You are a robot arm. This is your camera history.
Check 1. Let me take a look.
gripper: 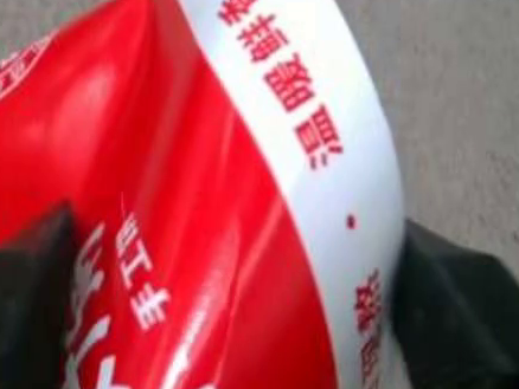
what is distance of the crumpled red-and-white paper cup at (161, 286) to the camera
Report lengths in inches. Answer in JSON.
{"estimate_in": 4.3}
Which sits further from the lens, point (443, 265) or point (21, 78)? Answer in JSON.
{"estimate": "point (21, 78)"}
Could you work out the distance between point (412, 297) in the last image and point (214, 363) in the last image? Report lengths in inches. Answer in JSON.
{"estimate_in": 1.5}
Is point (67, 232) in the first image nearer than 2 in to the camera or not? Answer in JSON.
{"estimate": false}
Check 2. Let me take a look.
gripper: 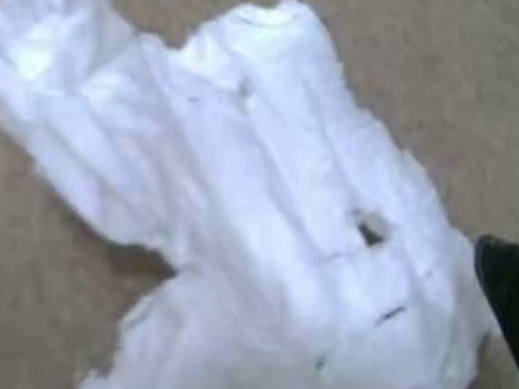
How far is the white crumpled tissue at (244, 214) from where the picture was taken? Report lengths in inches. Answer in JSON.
{"estimate_in": 4.9}
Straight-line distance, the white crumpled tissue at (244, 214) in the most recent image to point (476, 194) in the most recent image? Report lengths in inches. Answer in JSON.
{"estimate_in": 3.1}
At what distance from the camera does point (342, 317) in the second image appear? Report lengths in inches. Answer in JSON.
{"estimate_in": 4.6}
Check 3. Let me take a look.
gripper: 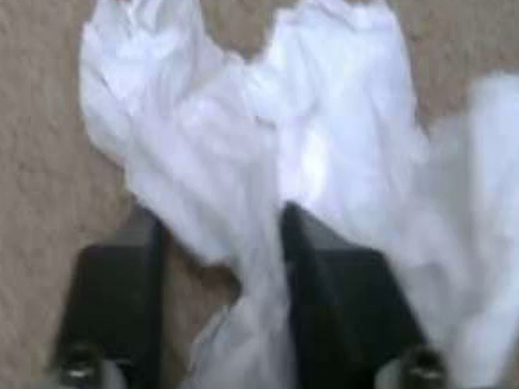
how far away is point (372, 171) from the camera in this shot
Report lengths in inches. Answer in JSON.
{"estimate_in": 5.4}
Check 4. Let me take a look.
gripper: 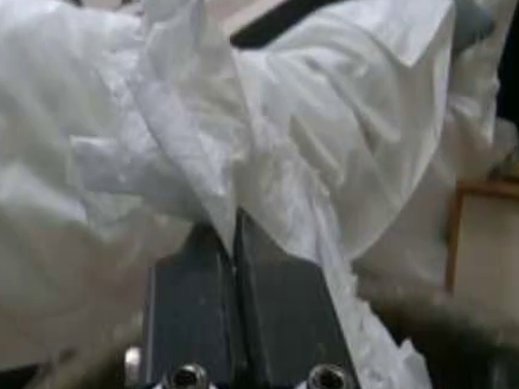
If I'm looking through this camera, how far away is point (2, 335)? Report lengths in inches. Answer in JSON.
{"estimate_in": 18.6}
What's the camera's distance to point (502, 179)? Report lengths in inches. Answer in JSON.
{"estimate_in": 37.8}
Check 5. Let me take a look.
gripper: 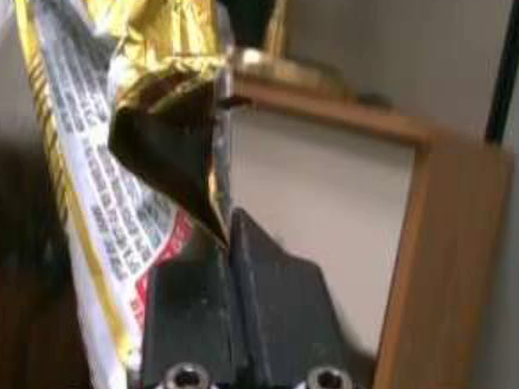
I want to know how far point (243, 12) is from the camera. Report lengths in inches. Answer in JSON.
{"estimate_in": 35.3}
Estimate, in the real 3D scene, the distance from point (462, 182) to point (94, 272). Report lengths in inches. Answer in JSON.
{"estimate_in": 19.3}
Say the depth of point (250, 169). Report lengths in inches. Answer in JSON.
{"estimate_in": 22.3}
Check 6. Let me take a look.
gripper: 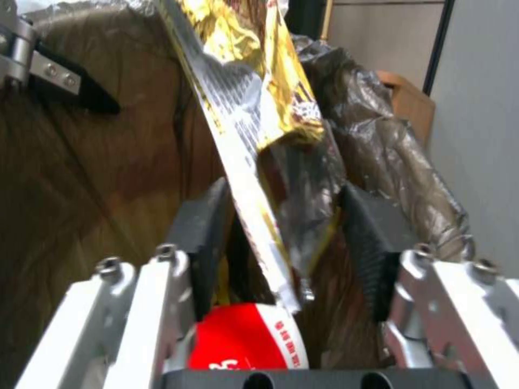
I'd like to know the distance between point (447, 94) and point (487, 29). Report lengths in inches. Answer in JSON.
{"estimate_in": 4.7}
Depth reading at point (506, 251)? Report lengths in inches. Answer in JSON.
{"estimate_in": 23.3}
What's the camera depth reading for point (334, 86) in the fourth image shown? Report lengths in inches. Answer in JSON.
{"estimate_in": 28.4}
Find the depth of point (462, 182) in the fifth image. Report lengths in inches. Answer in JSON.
{"estimate_in": 22.4}
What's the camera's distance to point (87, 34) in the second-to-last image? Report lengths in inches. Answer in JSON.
{"estimate_in": 5.6}
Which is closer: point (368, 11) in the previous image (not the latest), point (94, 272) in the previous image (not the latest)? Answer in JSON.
{"estimate": "point (94, 272) in the previous image (not the latest)"}
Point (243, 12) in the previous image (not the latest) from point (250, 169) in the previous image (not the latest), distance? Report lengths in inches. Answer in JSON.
{"estimate_in": 15.0}
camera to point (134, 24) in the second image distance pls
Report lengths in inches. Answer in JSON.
{"estimate_in": 6.3}
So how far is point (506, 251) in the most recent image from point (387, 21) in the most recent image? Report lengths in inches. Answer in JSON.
{"estimate_in": 20.5}
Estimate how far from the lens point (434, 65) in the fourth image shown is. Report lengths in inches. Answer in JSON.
{"estimate_in": 29.9}
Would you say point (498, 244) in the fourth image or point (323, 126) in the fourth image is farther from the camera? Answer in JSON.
{"estimate": "point (498, 244) in the fourth image"}
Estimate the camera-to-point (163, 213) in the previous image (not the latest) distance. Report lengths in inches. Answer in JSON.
{"estimate_in": 5.4}
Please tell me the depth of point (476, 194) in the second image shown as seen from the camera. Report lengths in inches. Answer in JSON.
{"estimate_in": 6.8}
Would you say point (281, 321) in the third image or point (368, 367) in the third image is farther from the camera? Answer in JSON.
{"estimate": "point (281, 321) in the third image"}
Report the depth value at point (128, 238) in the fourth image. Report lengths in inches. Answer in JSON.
{"estimate_in": 21.2}
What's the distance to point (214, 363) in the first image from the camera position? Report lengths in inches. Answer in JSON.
{"estimate_in": 4.3}
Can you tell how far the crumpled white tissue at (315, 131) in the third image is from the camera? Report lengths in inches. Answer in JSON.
{"estimate_in": 5.4}
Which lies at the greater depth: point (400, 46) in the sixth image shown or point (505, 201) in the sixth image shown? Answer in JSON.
{"estimate": "point (400, 46) in the sixth image shown"}
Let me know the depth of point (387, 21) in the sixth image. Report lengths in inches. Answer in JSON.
{"estimate_in": 28.5}
